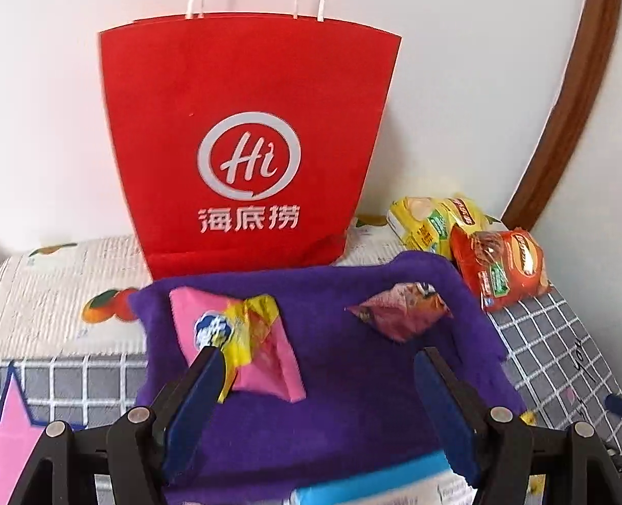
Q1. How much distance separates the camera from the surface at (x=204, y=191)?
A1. 0.256m

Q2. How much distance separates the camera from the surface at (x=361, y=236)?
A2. 0.439m

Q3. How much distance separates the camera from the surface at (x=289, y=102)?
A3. 0.217m

